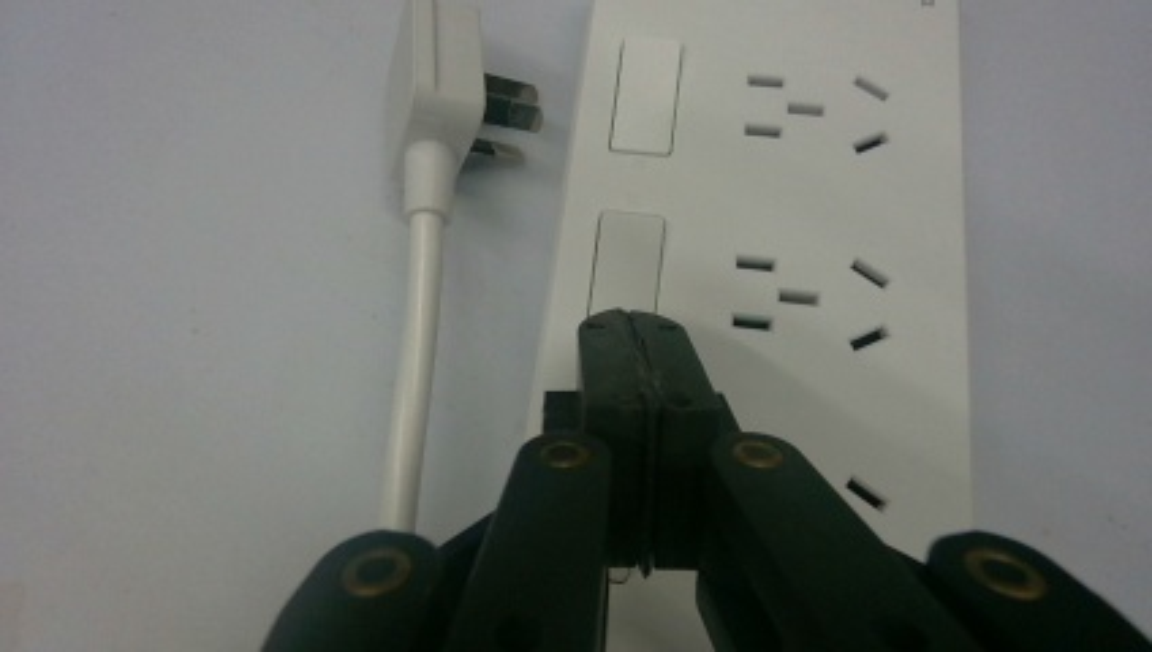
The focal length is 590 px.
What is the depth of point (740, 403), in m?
0.11
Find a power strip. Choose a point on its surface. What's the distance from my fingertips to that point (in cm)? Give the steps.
Where the fingertips would meet: pixel (621, 371), depth ≈ 11.2 cm
Power strip: pixel (762, 224), depth ≈ 12.2 cm
Ahead = object depth - fingertip depth = 12.2 - 11.2 = 1.0 cm
Right of the fingertips ≈ 3.0 cm
Down from the fingertips ≈ -3.0 cm
Total distance = √(ahead² + right² + down²) = √(1.0² + 3.0² + (-3.0)²) = 4.4 cm
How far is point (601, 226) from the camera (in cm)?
12.3
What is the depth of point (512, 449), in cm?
13.8
